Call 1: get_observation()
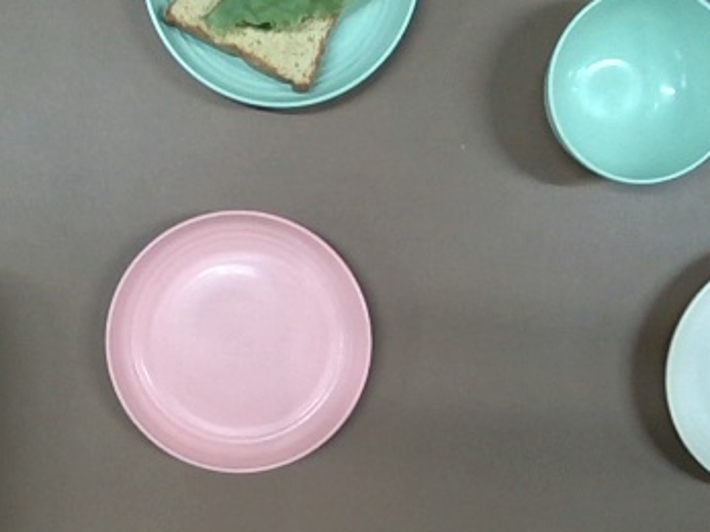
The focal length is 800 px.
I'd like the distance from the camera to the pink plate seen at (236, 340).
approximately 0.606 m

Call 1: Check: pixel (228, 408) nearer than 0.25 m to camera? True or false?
false

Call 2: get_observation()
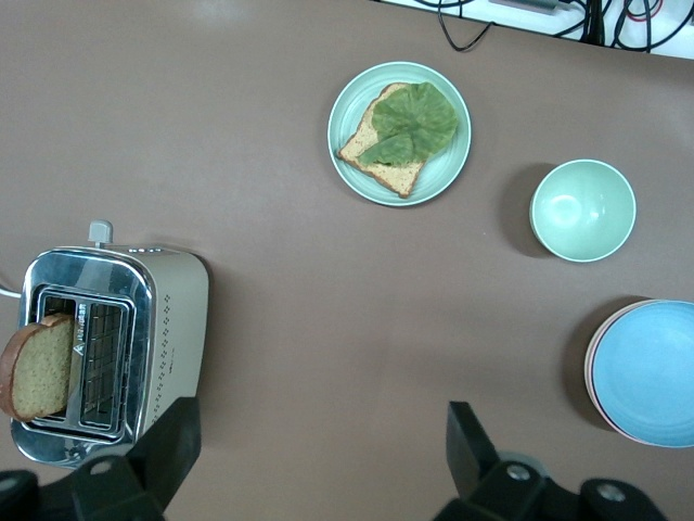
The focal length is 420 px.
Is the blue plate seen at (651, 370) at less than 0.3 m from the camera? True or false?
false

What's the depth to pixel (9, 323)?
approximately 0.644 m

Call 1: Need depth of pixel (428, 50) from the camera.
approximately 0.610 m

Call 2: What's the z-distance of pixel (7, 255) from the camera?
approximately 0.642 m

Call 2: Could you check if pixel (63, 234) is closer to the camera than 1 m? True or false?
true

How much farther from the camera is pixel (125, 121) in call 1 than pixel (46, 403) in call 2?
0.131 m

